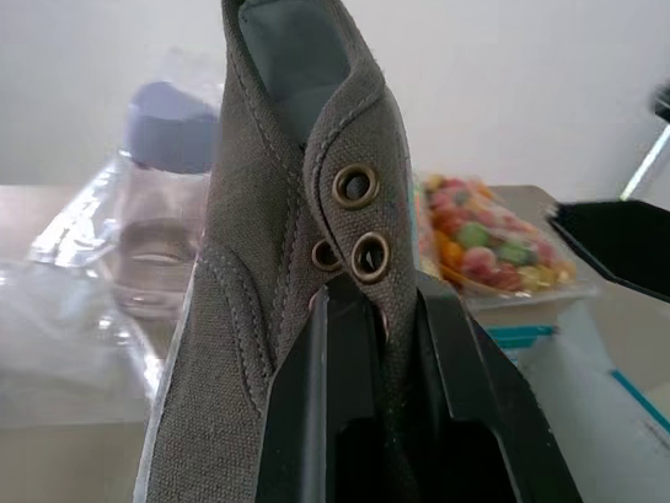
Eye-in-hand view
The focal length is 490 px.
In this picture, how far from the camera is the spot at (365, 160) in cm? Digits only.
8.2

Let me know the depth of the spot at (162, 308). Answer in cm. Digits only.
28.3

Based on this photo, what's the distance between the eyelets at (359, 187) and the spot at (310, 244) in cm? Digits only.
2.0

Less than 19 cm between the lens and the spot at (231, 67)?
yes

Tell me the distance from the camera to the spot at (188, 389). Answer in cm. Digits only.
9.6

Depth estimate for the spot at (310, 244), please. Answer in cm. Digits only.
9.8

